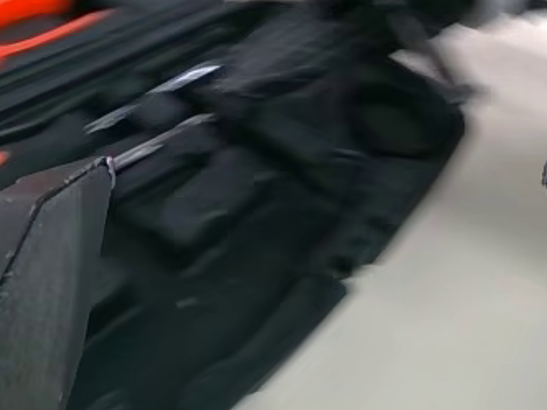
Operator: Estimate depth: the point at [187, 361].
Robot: 195 millimetres.
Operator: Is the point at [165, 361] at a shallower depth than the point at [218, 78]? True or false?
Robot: True.
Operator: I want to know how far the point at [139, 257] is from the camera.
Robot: 222 millimetres.
